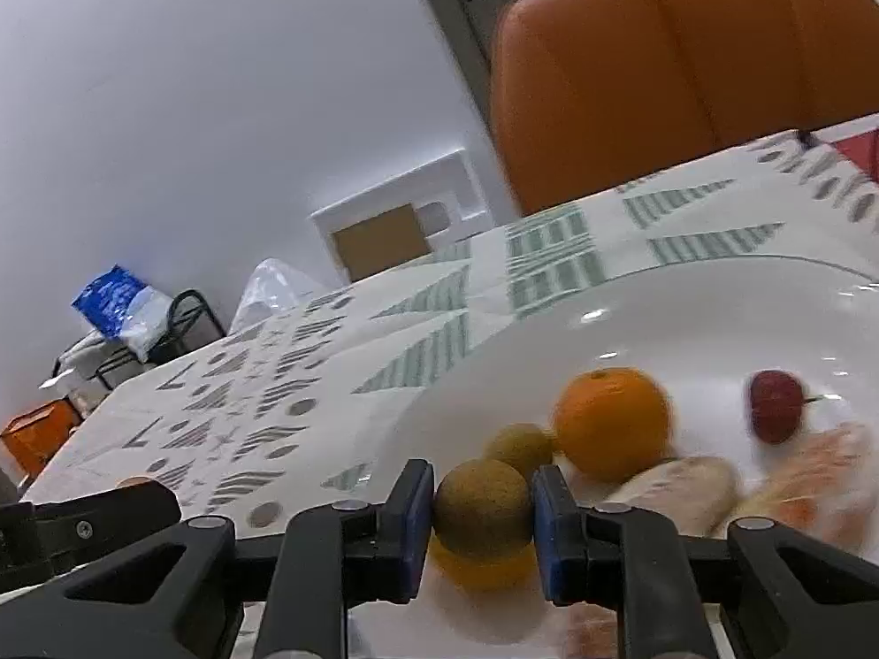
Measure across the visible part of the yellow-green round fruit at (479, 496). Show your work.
True span: about 1.9 cm
Edges: (477, 460), (485, 558)
Span in the image = sqrt((485 - 477)^2 + (558 - 460)^2) = 98 px
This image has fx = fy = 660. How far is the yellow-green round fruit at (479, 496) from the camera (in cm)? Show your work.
Distance from the camera = focal length * true span / span in the image = 660 * 1.9 / 98 = 12.8 cm
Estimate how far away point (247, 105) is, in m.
1.63
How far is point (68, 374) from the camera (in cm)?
181.2
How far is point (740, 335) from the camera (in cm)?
24.3
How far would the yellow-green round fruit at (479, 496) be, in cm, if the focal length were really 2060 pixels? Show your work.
Distance from the camera = focal length * true span / span in the image = 2060 * 1.9 / 98 = 39.9 cm
